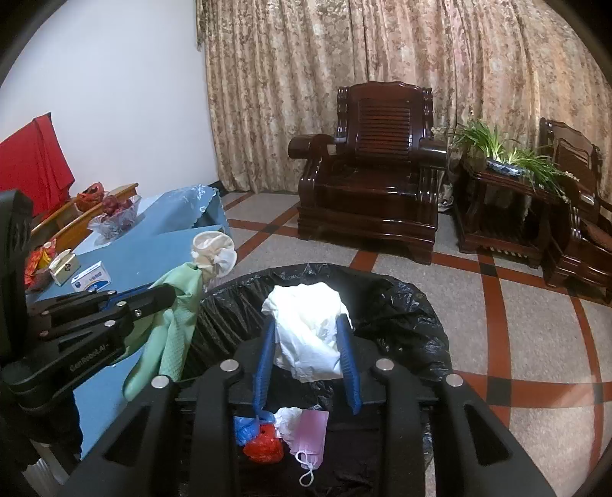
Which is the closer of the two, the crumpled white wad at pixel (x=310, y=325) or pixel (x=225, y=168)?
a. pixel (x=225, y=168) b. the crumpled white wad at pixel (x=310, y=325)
b
